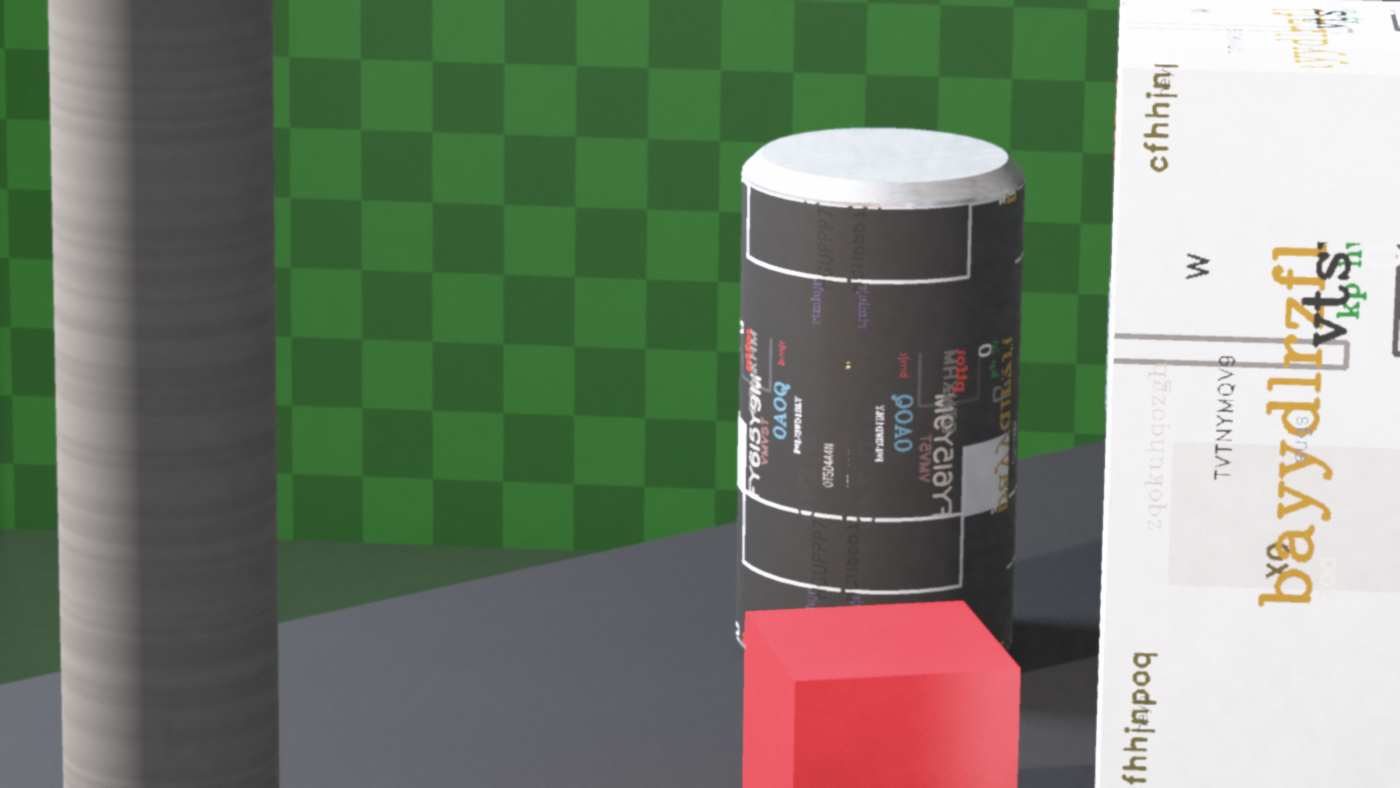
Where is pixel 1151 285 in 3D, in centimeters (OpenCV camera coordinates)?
(8.8, -2.1, 106.5)

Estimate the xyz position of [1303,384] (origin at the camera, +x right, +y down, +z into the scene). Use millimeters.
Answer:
(118, -2, 1068)

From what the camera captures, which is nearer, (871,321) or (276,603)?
(276,603)

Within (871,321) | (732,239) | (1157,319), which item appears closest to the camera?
(1157,319)

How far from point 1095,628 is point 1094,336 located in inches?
125.71

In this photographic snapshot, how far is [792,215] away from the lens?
125.9cm

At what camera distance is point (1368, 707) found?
108.4 cm

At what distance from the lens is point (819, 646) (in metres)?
1.158

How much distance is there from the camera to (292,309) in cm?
457.2

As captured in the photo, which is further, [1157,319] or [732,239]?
[732,239]

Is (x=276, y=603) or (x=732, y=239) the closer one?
(x=276, y=603)

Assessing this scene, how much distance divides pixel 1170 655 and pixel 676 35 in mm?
3417

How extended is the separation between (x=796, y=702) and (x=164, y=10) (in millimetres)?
611

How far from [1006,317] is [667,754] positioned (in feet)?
0.433

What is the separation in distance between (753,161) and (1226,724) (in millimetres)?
245

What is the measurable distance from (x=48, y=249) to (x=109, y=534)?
4.056 m

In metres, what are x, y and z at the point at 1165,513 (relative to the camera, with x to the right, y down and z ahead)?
(0.092, 0.023, 1.077)

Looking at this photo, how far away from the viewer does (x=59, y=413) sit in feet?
1.826

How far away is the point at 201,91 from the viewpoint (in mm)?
541

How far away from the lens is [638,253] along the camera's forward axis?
178.46 inches

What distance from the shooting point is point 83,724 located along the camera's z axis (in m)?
0.561

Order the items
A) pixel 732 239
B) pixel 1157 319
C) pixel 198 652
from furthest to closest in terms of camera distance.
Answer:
1. pixel 732 239
2. pixel 1157 319
3. pixel 198 652

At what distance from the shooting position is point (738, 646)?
131.6 cm
